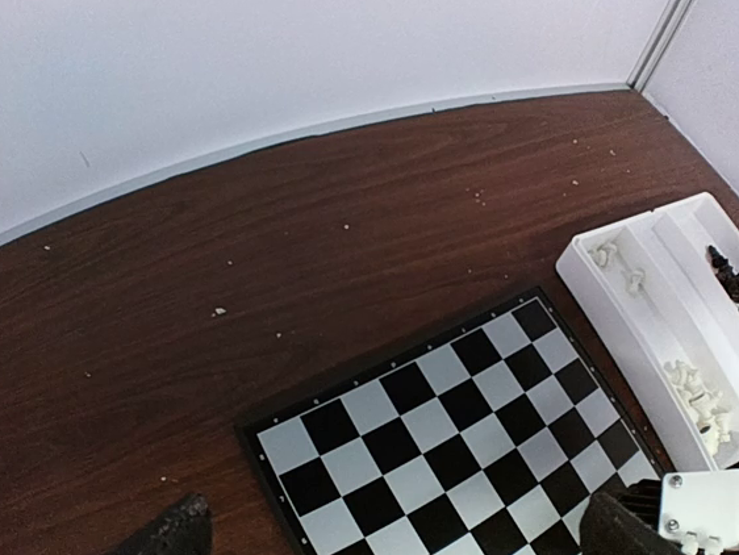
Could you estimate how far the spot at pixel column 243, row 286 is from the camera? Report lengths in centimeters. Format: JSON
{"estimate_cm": 36.7}
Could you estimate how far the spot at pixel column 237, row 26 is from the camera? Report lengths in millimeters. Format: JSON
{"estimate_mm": 365}
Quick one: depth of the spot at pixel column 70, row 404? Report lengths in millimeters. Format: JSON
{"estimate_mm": 294}
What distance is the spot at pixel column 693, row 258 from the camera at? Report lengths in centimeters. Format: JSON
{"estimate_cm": 40.3}
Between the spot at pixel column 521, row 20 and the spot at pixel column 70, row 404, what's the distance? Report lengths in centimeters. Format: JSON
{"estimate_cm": 65.0}
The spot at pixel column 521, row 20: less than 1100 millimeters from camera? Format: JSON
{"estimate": true}
